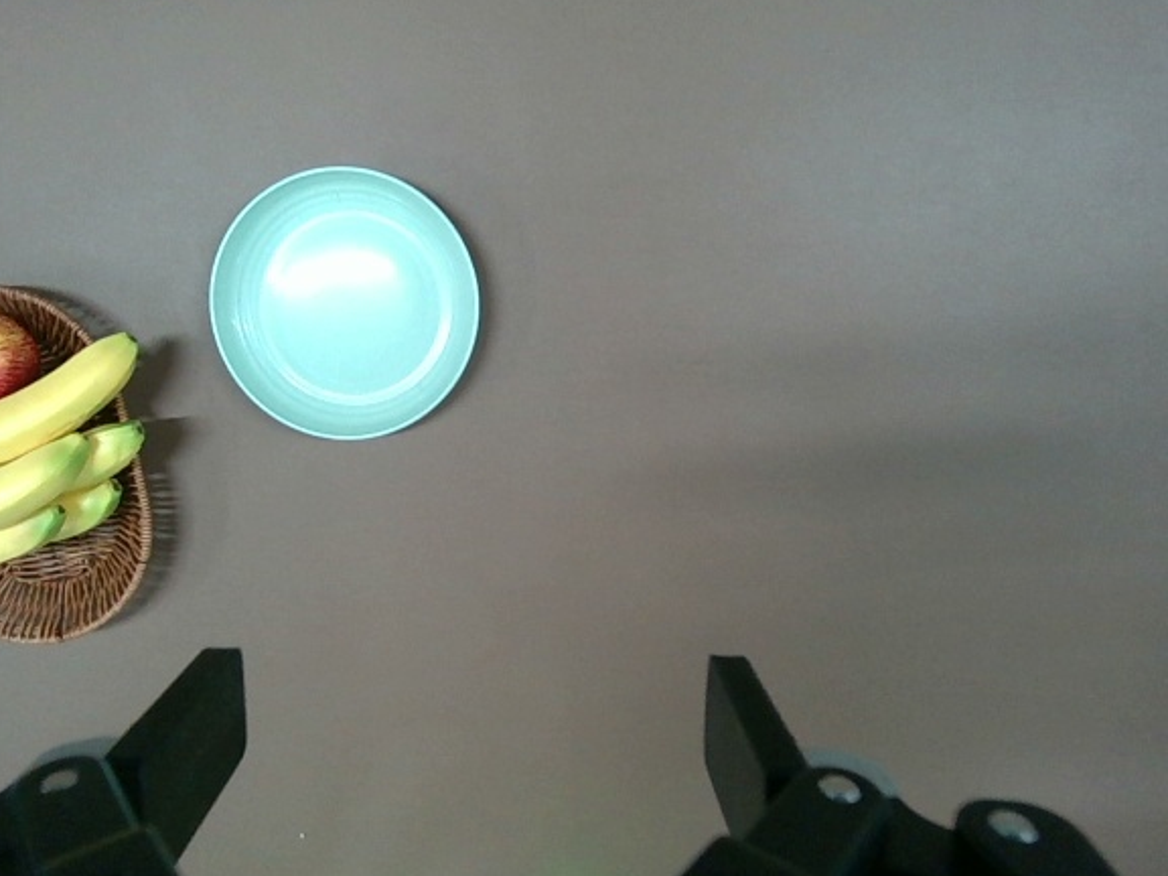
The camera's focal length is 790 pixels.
How wide must the gripper open to fit around the mint-green plate?
[A] 73 millimeters
[B] 120 millimeters
[C] 198 millimeters
[D] 44 millimeters
C
The brown wicker basket — depth?
[A] 1138 millimeters
[B] 2085 millimeters
[C] 339 millimeters
[D] 621 millimeters
D
What is the depth value of the mint-green plate?
[A] 1510 millimeters
[B] 369 millimeters
[C] 944 millimeters
[D] 590 millimeters
D
